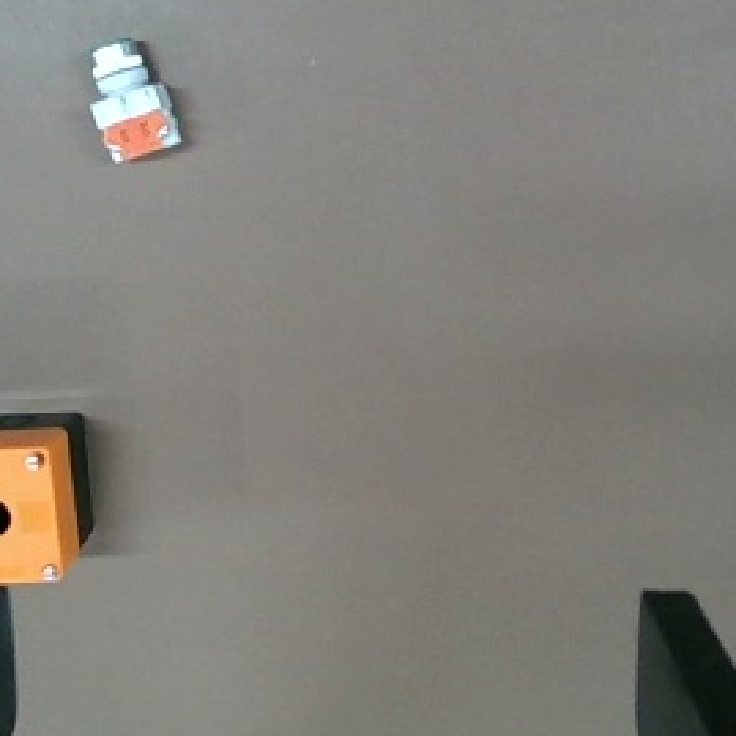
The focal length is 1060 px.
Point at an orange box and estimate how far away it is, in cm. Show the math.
Pixel: (9, 477)
Edge pixels: (0, 418), (11, 582)
Span in the image = sqrt((11 - 0)^2 + (582 - 418)^2) = 164 px
True span: about 9.0 cm
Depth = focal length * true span / span in the image = 1060 * 9.0 / 164 = 58.2 cm
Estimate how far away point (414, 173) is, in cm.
60.4
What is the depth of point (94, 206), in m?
0.607
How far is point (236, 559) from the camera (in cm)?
64.2
